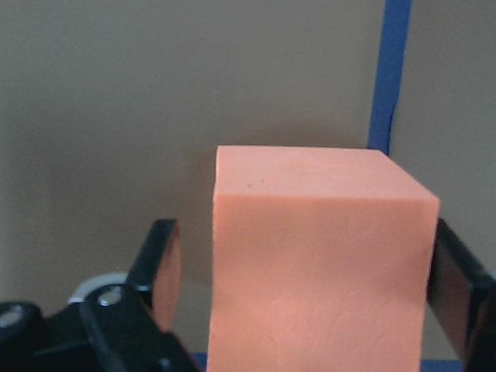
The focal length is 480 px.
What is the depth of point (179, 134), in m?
0.180
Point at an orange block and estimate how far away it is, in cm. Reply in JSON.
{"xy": [324, 232], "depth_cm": 12.8}
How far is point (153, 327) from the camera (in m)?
0.089
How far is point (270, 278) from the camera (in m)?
0.128
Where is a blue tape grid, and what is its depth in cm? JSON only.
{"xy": [384, 80], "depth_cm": 18.1}
